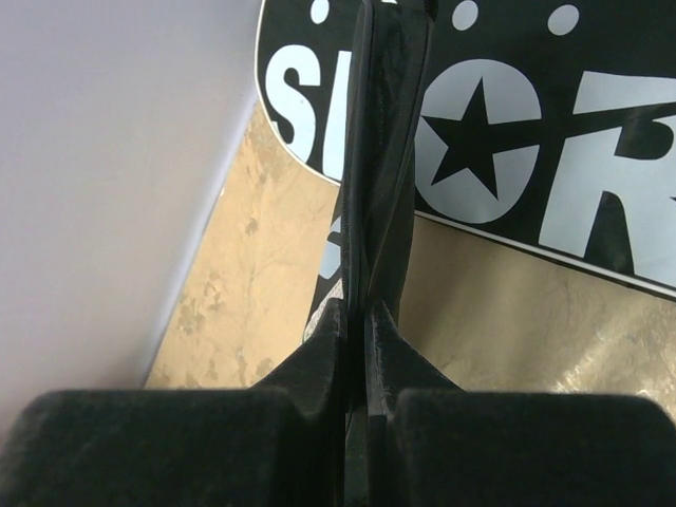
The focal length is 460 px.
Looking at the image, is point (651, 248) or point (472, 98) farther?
point (472, 98)

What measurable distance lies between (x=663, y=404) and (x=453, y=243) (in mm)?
166

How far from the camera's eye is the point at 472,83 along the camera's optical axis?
28.7 cm

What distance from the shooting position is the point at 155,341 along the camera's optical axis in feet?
2.36

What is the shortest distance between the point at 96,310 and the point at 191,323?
0.12 meters

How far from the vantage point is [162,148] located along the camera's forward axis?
1.570 ft

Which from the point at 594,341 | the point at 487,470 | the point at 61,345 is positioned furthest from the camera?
the point at 61,345

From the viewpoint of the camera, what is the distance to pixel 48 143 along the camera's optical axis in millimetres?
406

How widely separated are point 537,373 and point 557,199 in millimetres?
122

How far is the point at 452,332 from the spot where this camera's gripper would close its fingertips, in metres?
0.22

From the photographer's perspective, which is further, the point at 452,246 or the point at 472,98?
the point at 452,246

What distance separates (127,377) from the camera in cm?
75.3

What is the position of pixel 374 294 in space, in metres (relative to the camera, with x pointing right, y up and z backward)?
(0.011, -0.013, -0.142)

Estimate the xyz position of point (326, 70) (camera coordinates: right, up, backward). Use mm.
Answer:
(-8, 148, -372)

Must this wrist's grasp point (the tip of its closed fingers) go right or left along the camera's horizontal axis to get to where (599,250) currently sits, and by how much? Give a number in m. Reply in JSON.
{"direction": "right", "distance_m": 0.143}

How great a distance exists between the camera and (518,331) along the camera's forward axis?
0.31 m

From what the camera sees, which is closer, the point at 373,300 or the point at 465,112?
the point at 373,300

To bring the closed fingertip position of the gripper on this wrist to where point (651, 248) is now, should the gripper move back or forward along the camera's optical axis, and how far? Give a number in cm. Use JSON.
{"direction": "forward", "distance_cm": 8.6}

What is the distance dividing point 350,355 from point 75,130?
1.350ft

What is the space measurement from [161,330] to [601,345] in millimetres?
606

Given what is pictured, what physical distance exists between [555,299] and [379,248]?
0.673ft

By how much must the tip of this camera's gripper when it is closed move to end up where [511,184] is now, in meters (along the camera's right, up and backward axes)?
(0.102, 0.061, -0.133)

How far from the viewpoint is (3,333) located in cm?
52.6

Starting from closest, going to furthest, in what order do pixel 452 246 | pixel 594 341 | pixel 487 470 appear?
pixel 487 470, pixel 594 341, pixel 452 246

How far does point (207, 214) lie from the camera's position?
57.9cm

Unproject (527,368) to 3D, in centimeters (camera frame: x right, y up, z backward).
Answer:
(13.2, -8.0, -31.0)

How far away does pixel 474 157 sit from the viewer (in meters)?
0.29
